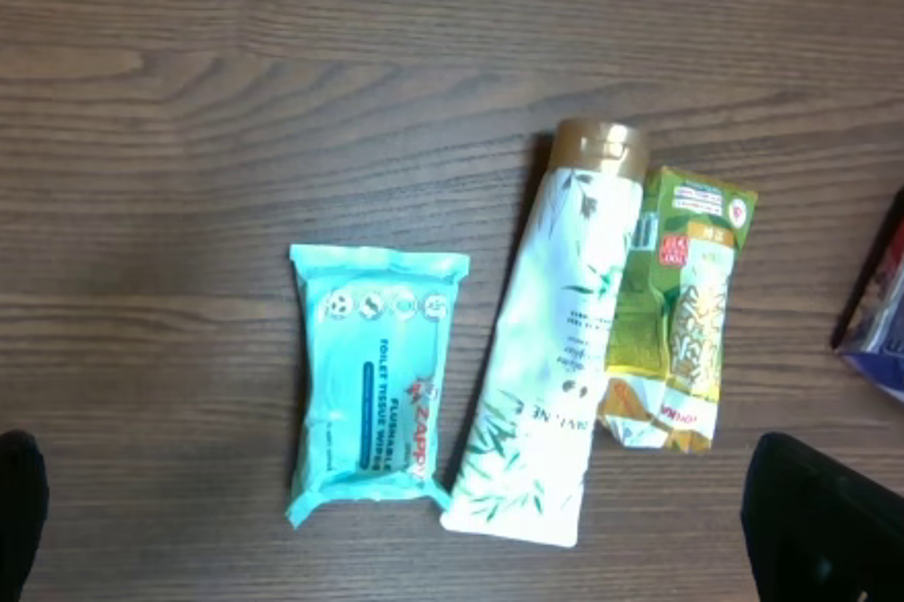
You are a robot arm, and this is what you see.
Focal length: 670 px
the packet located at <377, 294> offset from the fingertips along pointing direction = 20cm.
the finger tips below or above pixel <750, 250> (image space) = Below.
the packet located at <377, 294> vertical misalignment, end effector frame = 9cm down.
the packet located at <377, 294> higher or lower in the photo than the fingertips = Higher.
